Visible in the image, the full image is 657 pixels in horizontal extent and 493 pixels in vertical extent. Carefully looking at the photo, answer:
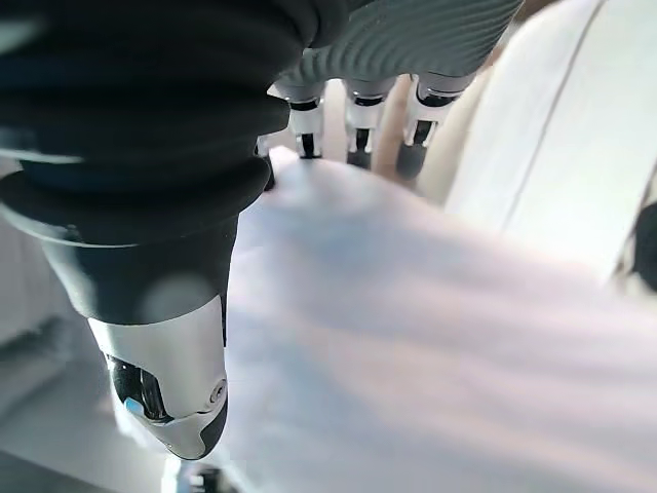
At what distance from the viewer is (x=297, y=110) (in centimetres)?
16.0

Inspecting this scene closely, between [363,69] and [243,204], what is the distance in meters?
0.076

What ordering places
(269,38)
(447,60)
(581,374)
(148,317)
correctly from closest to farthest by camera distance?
(269,38)
(148,317)
(447,60)
(581,374)

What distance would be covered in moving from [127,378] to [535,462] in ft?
0.577

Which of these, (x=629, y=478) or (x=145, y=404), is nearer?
(x=145, y=404)

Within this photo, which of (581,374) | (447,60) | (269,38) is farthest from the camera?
(581,374)

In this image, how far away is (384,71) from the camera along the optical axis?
0.114 m

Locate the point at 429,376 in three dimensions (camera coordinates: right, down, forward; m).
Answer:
(0.055, 0.054, 0.154)

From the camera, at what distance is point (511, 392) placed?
146 mm

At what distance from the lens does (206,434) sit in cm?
10.8

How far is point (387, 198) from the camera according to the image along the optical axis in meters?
0.186

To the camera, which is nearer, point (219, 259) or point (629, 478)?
point (219, 259)

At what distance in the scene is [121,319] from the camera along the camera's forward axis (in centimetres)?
7.7

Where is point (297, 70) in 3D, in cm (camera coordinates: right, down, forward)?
(-0.6, -6.8, 11.5)

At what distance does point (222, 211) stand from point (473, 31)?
0.092 meters

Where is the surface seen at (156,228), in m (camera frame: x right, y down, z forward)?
(-0.030, -0.006, 0.062)

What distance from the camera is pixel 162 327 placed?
80 millimetres

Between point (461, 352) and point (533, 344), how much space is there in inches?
1.36

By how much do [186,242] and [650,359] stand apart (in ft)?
0.706

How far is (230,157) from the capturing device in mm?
67

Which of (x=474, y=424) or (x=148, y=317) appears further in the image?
(x=474, y=424)

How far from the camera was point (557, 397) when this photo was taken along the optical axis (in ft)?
0.471
